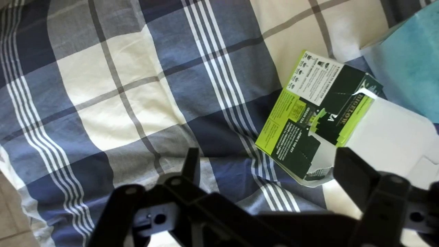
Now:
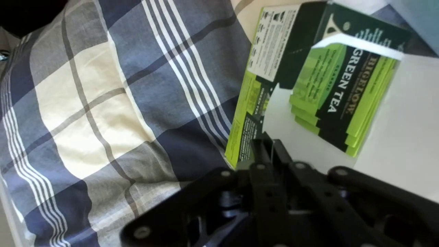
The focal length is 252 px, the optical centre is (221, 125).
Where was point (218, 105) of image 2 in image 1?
[242, 102]
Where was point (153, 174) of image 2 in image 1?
[182, 150]
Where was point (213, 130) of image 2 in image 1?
[234, 120]
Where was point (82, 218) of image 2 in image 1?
[103, 185]
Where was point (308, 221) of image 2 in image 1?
on the gripper
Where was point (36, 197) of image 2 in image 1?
[47, 165]
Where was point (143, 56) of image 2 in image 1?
[182, 54]
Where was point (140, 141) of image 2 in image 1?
[172, 124]
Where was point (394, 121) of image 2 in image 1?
[364, 129]
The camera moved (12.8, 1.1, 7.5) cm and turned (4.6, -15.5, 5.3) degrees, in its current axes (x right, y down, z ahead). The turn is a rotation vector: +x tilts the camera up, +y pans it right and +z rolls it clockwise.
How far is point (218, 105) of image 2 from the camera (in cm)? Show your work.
Same point in image 1: (242, 102)
Lens distortion: small
Corrected for the turn = (242, 102) rotated by (-4.6, 15.5, -5.3) degrees = (312, 116)
Parallax in x = 312 - 218 = 94 px
Pixels from centre = 312 - 221 = 91 px
Depth = (focal length * move right - pixels from centre * move ahead) / parallax = (252 * 12.8 - 91 * 7.5) / 94 = (3225.6 - 682.5) / 94 = 2543.1 / 94 = 27.1 cm
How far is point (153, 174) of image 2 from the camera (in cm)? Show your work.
Same point in image 1: (182, 150)
Lens distortion: small
Corrected for the turn = (182, 150) rotated by (-4.6, 15.5, -5.3) degrees = (254, 171)
Parallax in x = 254 - 153 = 101 px
Pixels from centre = 254 - 221 = 33 px
Depth = (focal length * move right - pixels from centre * move ahead) / parallax = (252 * 12.8 - 33 * 7.5) / 101 = (3225.6 - 247.5) / 101 = 2978.1 / 101 = 29.5 cm
